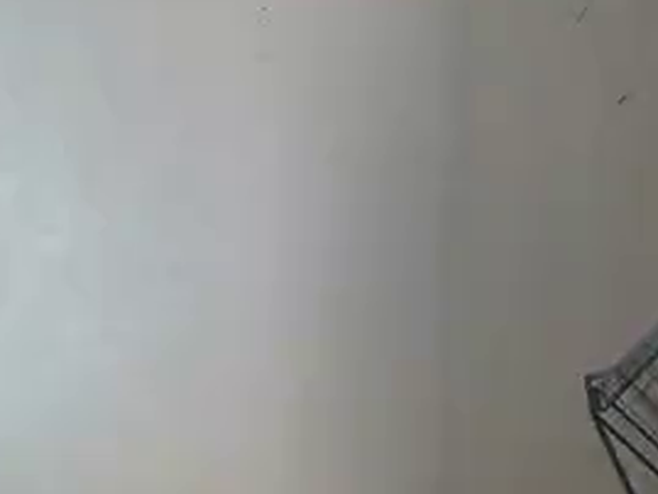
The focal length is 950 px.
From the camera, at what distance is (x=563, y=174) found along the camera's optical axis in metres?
0.567

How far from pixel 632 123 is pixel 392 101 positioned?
5.76 inches

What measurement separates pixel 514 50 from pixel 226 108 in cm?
18.2

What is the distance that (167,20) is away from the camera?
0.610 meters

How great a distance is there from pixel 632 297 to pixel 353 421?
0.654ft

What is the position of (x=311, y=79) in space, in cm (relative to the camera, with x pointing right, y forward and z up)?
(-0.8, 59.5, 10.2)

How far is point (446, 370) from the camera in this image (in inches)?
23.85

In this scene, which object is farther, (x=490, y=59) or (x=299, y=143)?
(x=299, y=143)

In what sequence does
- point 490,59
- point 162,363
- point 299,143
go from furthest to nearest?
point 162,363 > point 299,143 > point 490,59

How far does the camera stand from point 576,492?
1.966 feet

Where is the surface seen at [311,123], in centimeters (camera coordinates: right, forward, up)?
(-0.8, 59.9, 7.6)

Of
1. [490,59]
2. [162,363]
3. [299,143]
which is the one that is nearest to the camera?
[490,59]

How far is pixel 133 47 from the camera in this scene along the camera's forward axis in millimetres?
618

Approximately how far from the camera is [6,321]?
26.38 inches

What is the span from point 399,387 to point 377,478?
0.065m

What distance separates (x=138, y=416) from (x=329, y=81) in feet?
0.845

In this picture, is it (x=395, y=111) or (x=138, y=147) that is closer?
(x=395, y=111)

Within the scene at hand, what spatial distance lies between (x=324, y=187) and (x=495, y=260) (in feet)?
0.381

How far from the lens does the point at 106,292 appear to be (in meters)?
0.650

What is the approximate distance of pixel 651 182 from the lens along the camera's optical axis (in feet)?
1.820

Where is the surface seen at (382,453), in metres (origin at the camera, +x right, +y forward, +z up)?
(0.036, 0.626, -0.137)

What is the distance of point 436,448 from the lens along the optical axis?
61.6 centimetres
